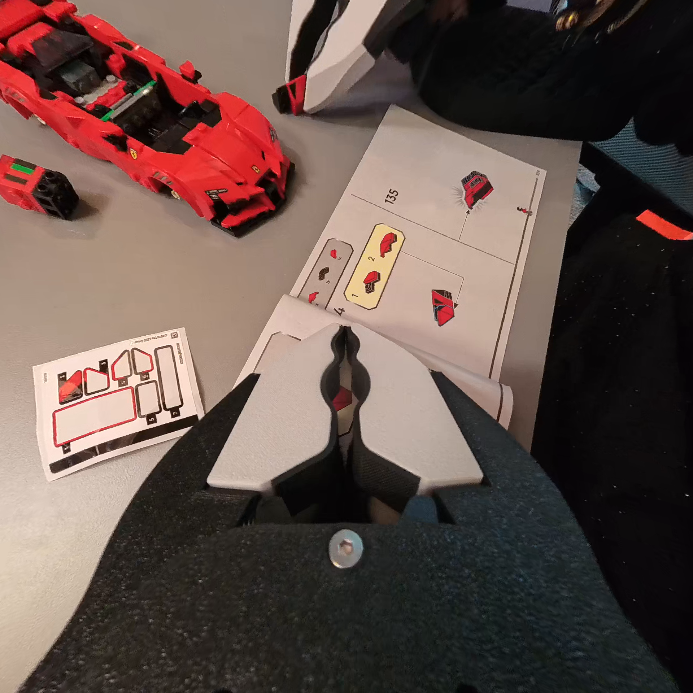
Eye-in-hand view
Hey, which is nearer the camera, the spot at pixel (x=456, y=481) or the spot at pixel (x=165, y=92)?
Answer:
The spot at pixel (x=456, y=481).
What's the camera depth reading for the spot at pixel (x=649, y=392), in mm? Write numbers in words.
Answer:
One hundred sixty-two millimetres.
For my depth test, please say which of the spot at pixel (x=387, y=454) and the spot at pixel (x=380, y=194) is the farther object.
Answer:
The spot at pixel (x=380, y=194).
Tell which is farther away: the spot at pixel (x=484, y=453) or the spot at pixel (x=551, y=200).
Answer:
The spot at pixel (x=551, y=200).
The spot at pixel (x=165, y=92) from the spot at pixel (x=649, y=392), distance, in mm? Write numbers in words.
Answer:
Three hundred thirty millimetres.
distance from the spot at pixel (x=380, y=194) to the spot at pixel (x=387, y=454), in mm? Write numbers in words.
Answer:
One hundred seventy-six millimetres.
